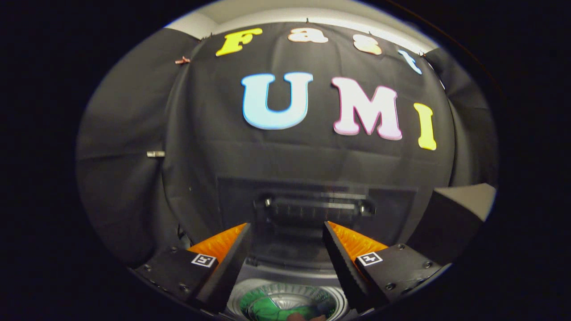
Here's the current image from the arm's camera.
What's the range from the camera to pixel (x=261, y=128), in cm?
about 58.4 centimeters

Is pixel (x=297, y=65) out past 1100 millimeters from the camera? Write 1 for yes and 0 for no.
0

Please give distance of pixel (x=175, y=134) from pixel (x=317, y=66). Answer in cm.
about 86.0 centimeters

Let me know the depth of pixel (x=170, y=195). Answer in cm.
about 66.4 centimeters

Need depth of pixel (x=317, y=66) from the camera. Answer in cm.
about 52.4 centimeters

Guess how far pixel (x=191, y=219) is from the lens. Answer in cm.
about 69.2 centimeters

